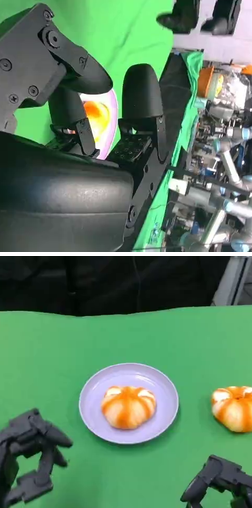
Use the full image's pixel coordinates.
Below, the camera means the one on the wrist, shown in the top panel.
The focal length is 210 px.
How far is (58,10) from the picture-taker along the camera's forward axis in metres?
0.258

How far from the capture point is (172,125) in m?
0.988

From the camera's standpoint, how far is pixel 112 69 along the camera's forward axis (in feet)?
1.309

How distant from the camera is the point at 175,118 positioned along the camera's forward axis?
0.998 m
